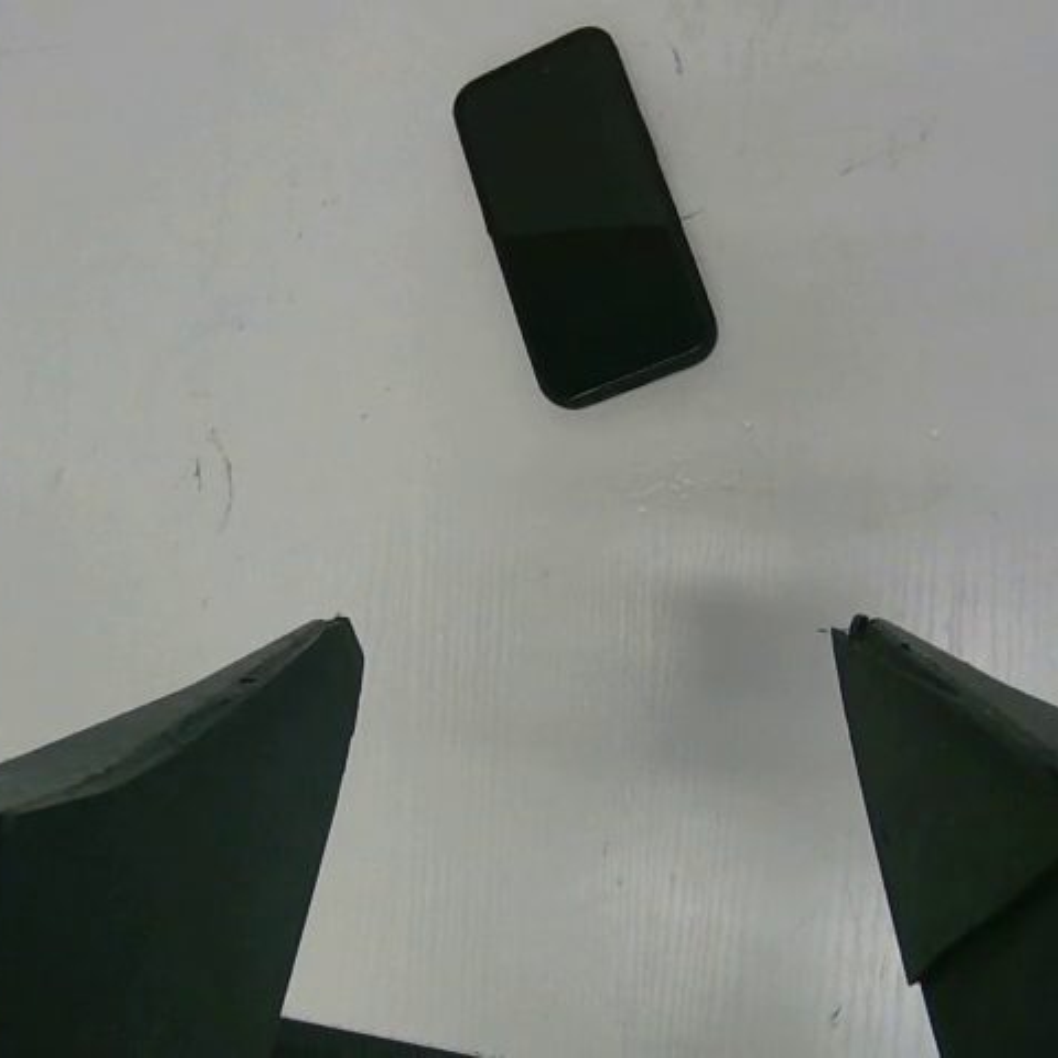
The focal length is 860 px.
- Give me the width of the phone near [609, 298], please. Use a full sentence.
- The true width of the phone near [609, 298] is 7.4 cm.
